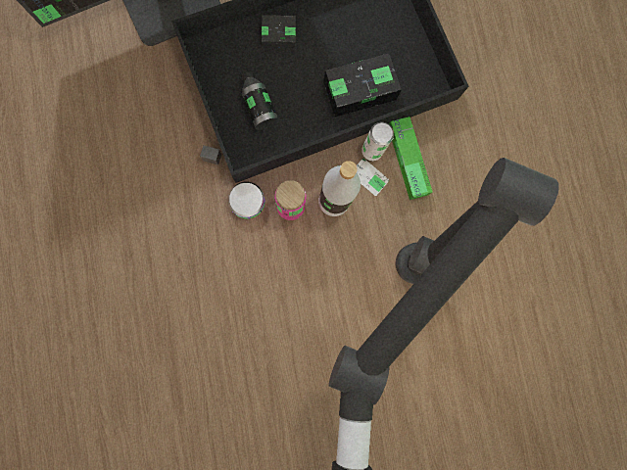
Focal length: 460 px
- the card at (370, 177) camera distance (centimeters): 115
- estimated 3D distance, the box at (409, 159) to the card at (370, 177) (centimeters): 10
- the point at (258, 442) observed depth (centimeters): 106
